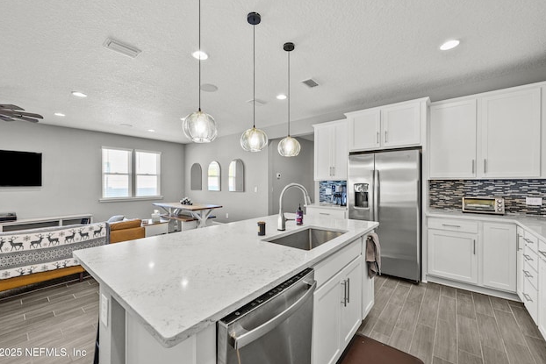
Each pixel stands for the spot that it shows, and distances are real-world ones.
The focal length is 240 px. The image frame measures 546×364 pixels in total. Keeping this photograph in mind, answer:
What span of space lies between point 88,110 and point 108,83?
1621 millimetres

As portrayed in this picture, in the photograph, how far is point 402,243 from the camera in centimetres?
315

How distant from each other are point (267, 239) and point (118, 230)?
264cm

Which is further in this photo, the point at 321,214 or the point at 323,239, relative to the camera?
the point at 321,214

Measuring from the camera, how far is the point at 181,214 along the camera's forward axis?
5878 mm

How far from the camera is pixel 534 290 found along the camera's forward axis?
210 centimetres

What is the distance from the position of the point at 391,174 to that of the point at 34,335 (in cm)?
416

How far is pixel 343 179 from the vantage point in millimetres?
3953

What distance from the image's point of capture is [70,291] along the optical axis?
2.88 metres

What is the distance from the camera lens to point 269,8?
177 centimetres

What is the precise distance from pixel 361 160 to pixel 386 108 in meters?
0.80

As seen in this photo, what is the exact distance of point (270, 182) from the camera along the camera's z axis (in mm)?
5582

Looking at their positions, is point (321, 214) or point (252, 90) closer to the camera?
point (252, 90)

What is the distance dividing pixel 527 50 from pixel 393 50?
1.31 metres

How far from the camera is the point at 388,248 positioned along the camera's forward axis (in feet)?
10.7

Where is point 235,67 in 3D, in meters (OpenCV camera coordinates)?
(-0.42, -1.29, 2.66)

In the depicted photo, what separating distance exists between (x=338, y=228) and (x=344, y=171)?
1.97 meters

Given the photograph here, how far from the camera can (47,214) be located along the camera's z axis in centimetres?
518

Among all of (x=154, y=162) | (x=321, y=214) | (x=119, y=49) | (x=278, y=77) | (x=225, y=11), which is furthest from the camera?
(x=154, y=162)

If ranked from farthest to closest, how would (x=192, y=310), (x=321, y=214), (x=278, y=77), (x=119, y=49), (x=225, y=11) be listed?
1. (x=321, y=214)
2. (x=278, y=77)
3. (x=119, y=49)
4. (x=225, y=11)
5. (x=192, y=310)

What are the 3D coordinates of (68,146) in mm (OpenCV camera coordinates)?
(-4793, -825, 5518)

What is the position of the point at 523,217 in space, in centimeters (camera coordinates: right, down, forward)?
(283, 41, 271)

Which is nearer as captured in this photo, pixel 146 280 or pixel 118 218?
pixel 146 280
